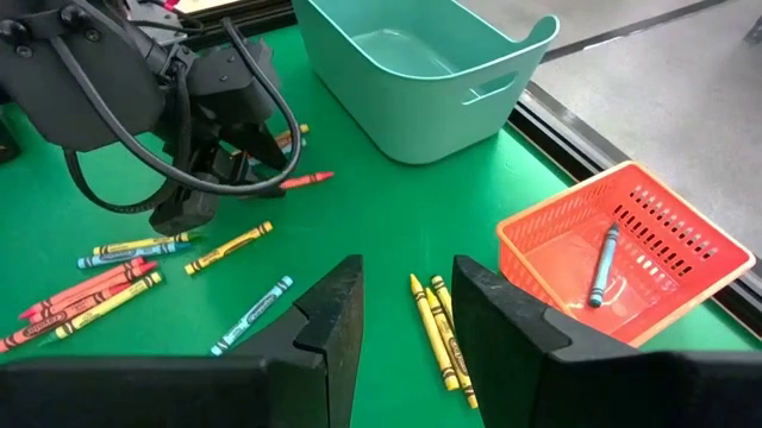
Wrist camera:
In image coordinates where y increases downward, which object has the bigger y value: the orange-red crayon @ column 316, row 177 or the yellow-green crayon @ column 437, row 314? the yellow-green crayon
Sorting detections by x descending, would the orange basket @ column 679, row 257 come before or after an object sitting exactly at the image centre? before
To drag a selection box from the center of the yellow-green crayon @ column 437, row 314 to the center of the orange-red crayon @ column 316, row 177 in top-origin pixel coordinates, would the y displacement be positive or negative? negative
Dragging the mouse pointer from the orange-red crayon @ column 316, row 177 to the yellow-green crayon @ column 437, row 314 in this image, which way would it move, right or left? right
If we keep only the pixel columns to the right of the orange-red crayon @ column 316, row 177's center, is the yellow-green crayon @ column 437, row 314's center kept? yes
